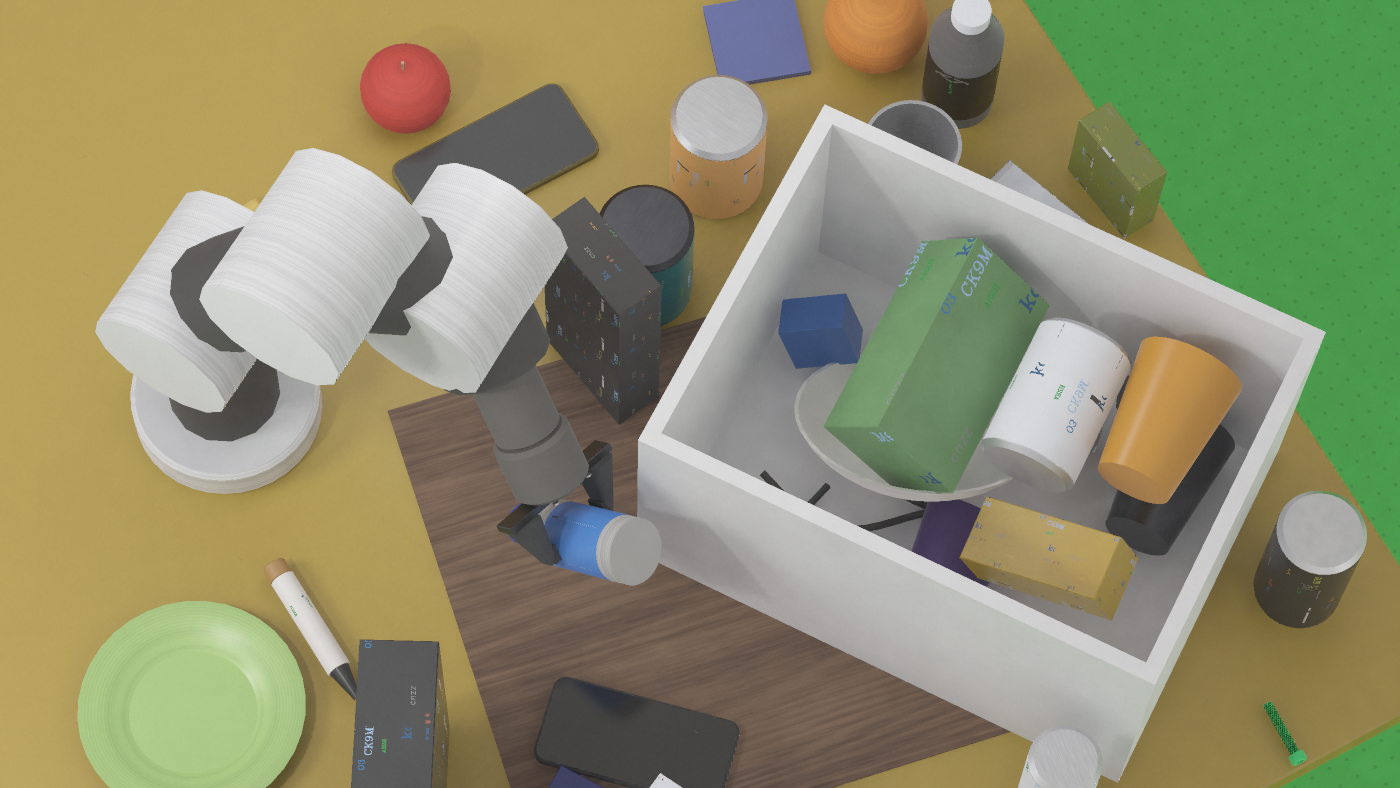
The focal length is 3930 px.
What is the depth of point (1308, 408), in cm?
397.4
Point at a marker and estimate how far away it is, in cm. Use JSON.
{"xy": [311, 624], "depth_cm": 293.2}
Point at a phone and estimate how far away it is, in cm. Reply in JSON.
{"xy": [633, 738], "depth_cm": 291.0}
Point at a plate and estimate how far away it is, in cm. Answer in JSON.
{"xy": [192, 701], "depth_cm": 292.1}
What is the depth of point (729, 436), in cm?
301.3
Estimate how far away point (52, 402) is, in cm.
301.9
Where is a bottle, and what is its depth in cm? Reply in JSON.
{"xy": [963, 61], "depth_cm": 303.2}
